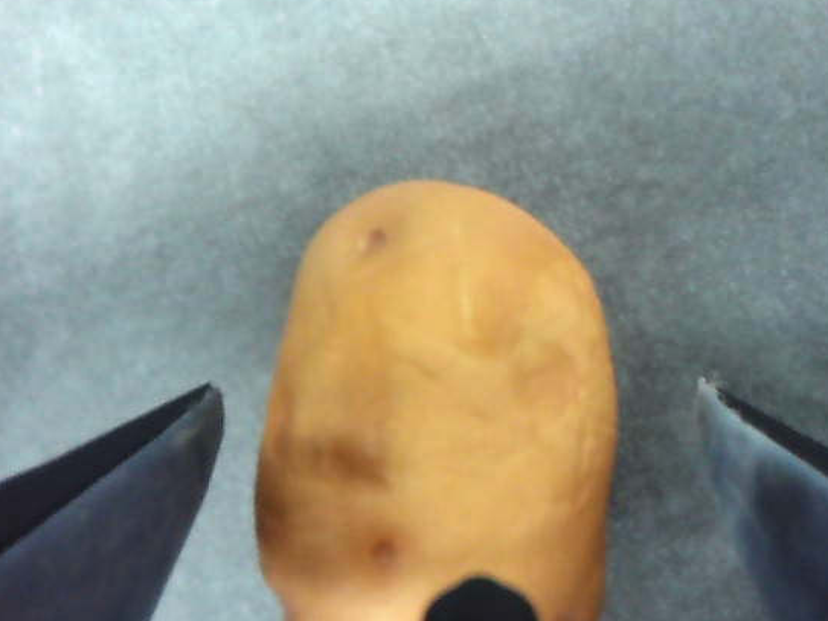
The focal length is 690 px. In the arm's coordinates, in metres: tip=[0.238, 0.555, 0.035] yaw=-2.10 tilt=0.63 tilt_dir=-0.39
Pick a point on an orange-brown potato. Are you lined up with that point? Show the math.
Orange-brown potato: at (446, 408)
Spot straight below the gripper: (470, 400)
Error right in the picture ~ 0.000 m
Error up in the picture ~ -0.004 m
Picture right, in the arm's axes = (cos(yaw), sin(yaw)) = (cos(-2.10), sin(-2.10)) = (-0.505, -0.863)
Picture up, in the arm's axes = (-sin(yaw), cos(yaw)) = (0.863, -0.505)
Move = error right * picture right + error up * picture up = 0.000 * (-0.505, -0.863) + (-0.004) * (0.863, -0.505) = (-0.003, 0.002) m
Target = tip + move = (0.238, 0.555) + (-0.003, 0.002) = (0.235, 0.557) m
Length of the move = sqrt((-0.003)**2 + 0.002**2) = 0.004 m
Lined up (within 0.02 m)? 0.004 < 0.02, so yes
